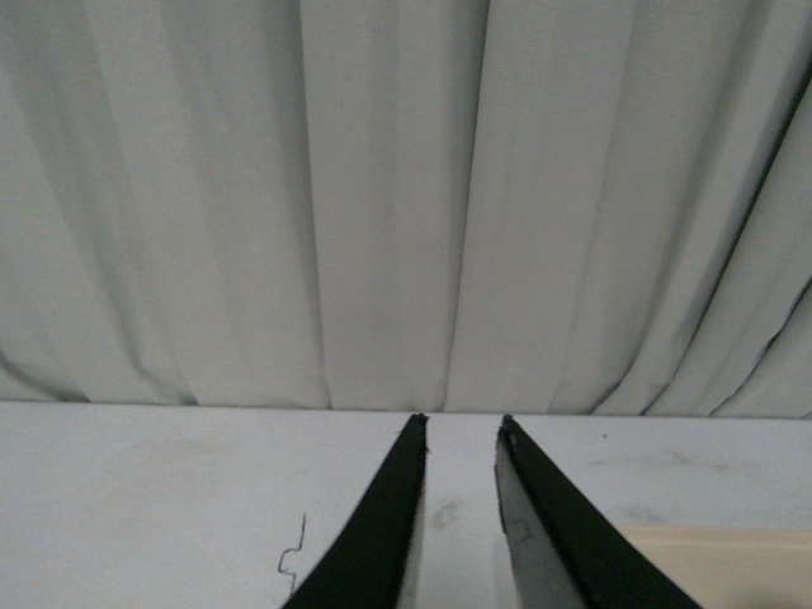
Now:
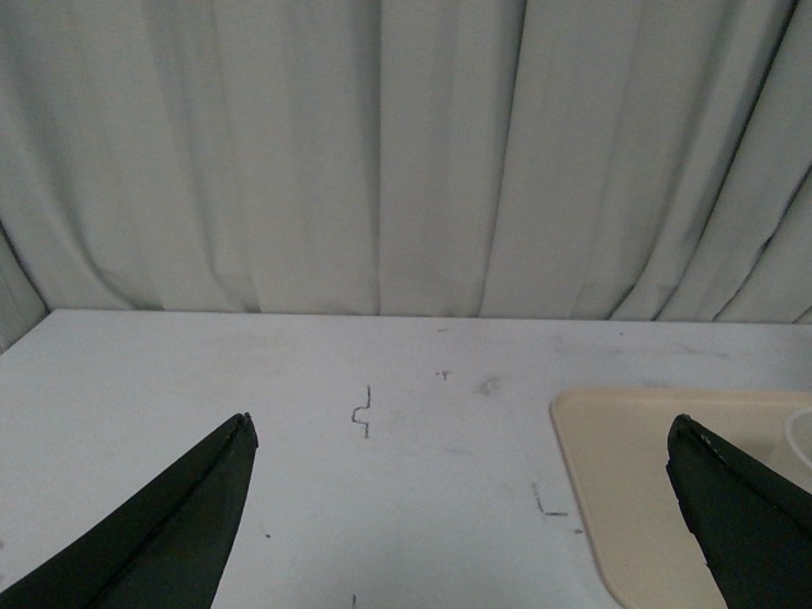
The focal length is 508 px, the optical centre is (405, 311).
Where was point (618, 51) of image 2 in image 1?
[592, 139]
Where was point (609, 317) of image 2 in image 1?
[592, 412]
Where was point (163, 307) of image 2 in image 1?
[88, 399]
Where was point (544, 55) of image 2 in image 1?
[502, 145]
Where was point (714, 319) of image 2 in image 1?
[712, 414]
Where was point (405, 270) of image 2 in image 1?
[354, 369]
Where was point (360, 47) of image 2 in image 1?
[282, 133]
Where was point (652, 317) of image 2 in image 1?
[641, 412]
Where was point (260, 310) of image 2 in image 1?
[197, 402]
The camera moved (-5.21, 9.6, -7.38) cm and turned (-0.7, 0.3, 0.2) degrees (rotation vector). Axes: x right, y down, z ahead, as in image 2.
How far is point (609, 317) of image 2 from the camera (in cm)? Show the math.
In image 1: (592, 412)
Lens distortion: small
With the camera's turn undone = (592, 412) rotated by (0.7, -0.3, -0.2) degrees = (589, 405)
Parallax in y = 405 - 317 = 88 px
Pixels from centre = 405 - 311 = 94 px
Depth = (focal length * move down - pixels from centre * move ahead) / parallax = (508 * 9.6 - 94 * (-7.38)) / 88 = (4876.8 - (-693.72)) / 88 = 5570.52 / 88 = 63.3 cm
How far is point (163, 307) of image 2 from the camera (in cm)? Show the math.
In image 1: (88, 399)
Lens distortion: small
With the camera's turn undone = (88, 399) rotated by (0.7, -0.3, -0.2) degrees = (85, 394)
Parallax in y = 394 - 307 = 87 px
Pixels from centre = 394 - 311 = 83 px
Depth = (focal length * move down - pixels from centre * move ahead) / parallax = (508 * 9.6 - 83 * (-7.38)) / 87 = (4876.8 - (-612.54)) / 87 = 5489.34 / 87 = 63.1 cm
